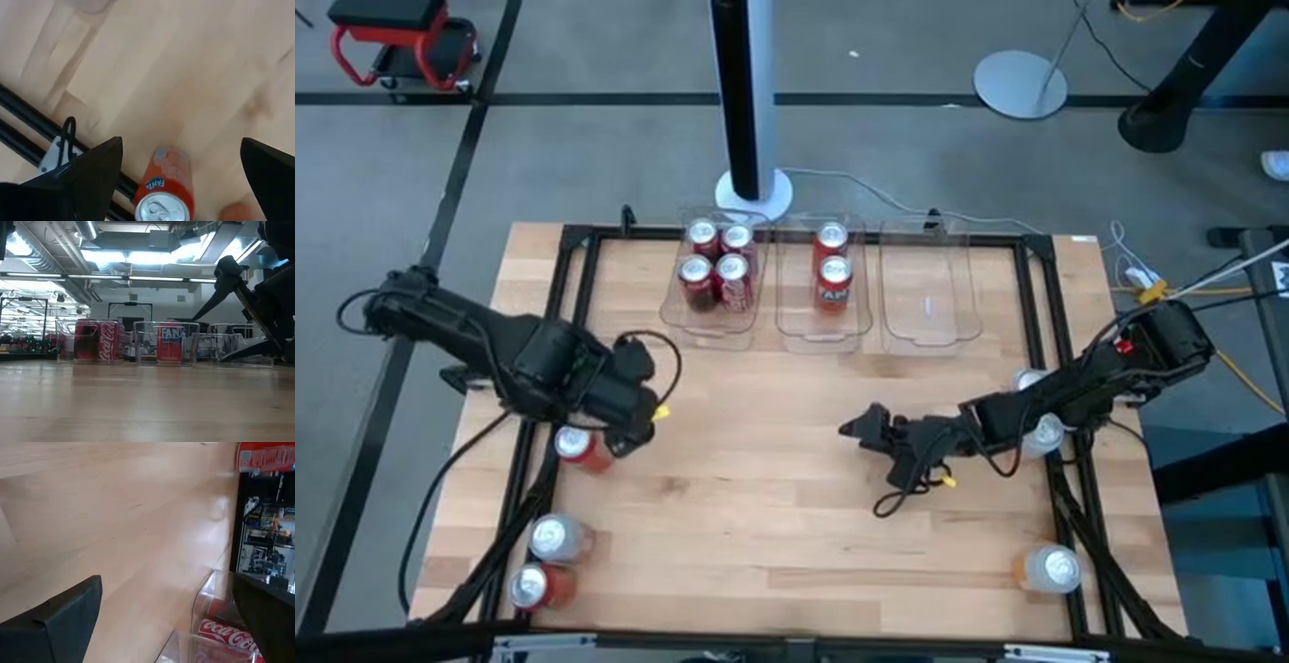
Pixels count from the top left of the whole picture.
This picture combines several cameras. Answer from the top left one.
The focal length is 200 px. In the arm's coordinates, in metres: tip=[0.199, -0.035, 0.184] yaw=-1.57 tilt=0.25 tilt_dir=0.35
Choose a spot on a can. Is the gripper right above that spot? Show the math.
Can: at (164, 190)
Spot straight below the gripper: (176, 110)
Error right in the image: about -0.010 m
Error up in the image: about -0.068 m
Image right, in the arm's axes = (cos(yaw), sin(yaw)) = (cos(-1.57), sin(-1.57)) = (0.001, -1.000)
Image up, in the arm's axes = (-sin(yaw), cos(yaw)) = (1.000, 0.001)
Move = error right * image right + error up * image up = -0.010 * (0.001, -1.000) + (-0.068) * (1.000, 0.001) = (-0.068, 0.010) m
Goal = tip + move = (0.199, -0.035) + (-0.068, 0.010) = (0.131, -0.025) m
Length of the move = sqrt((-0.068)^2 + 0.010^2) = 0.069 m
Lined up (within 0.02 m)? 0.069 >= 0.02, so no
